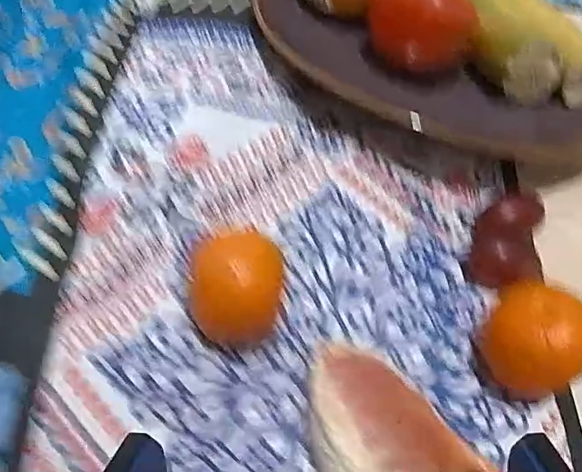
**Question:** In this image, which is closer: point (x=106, y=286) or point (x=17, y=101)?
**Answer:** Point (x=106, y=286)

**Question:** camera to point (x=102, y=367) distance pls
Use mm.
**Answer:** 148 mm

**Question:** Answer this for the image: point (x=294, y=427) closer to the camera than point (x=362, y=140)? (yes/no)
**Answer:** Yes

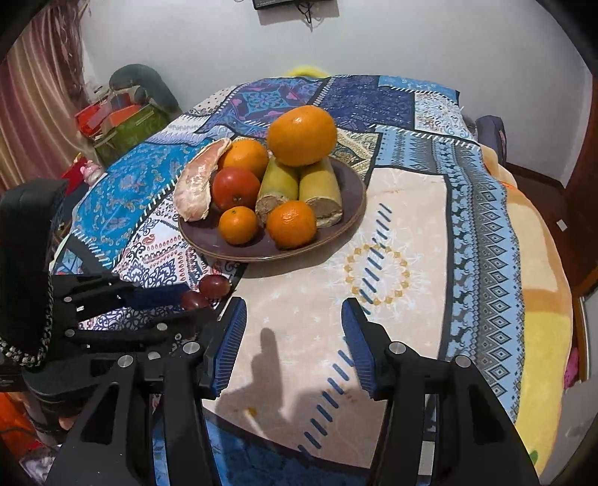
**Question:** In this image, which is closer: point (x=228, y=171) or point (x=293, y=231)?
**Answer:** Point (x=293, y=231)

**Question:** camera to point (x=470, y=169) distance pls
Use mm.
**Answer:** 230 mm

**Question:** Answer this for the image: point (x=305, y=268) closer to the camera than point (x=273, y=50)? (yes/no)
**Answer:** Yes

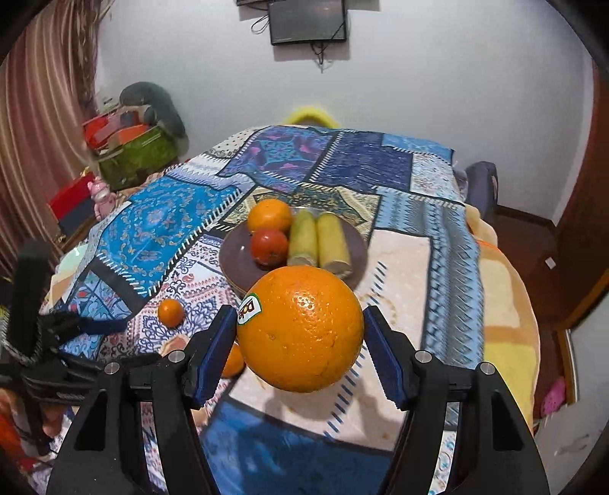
**Question:** In this image, which is closer: point (x=316, y=163) or point (x=408, y=388)?
**Answer:** Point (x=408, y=388)

**Question:** camera to point (x=466, y=159) distance pls
Use mm.
**Answer:** 1099 mm

**Question:** Answer this for the image: point (x=252, y=435) closer to the camera than point (x=275, y=69)? (yes/no)
**Answer:** Yes

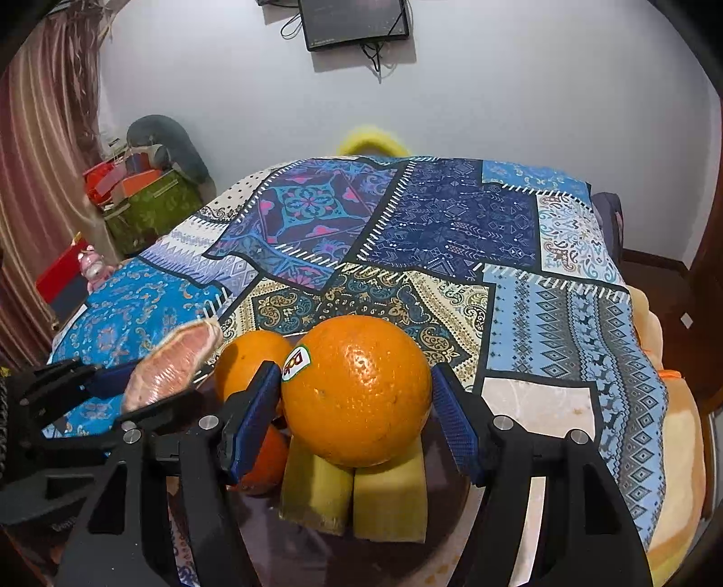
**Question:** In this image, which is closer: point (x=247, y=243) or point (x=166, y=218)?
**Answer:** Point (x=247, y=243)

**Question:** camera to point (x=265, y=449) distance pls
Use mm.
**Answer:** 125 mm

**Question:** Answer this for the image: point (x=445, y=517) closer to the camera than point (x=523, y=250)? (yes/no)
**Answer:** Yes

